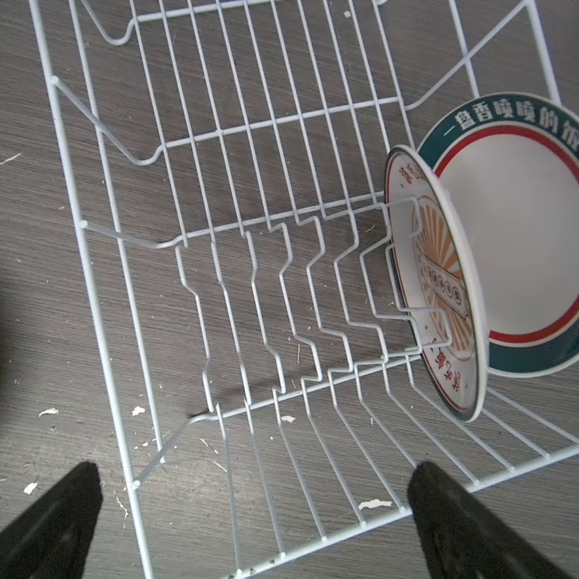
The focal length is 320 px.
The forward distance from the fingertips along the gripper's axis to the green-rimmed plate located at (528, 240) is 13.5 cm.
Along where the gripper points, the separation between its tips and the dish rack located at (268, 150) is 27.5 cm.
Taken left-right from the claw, the green-rimmed plate located at (528, 240) is located 16.6 cm right.
The left-right offset of the dish rack located at (268, 150) with respect to the end effector is 0.3 cm right.
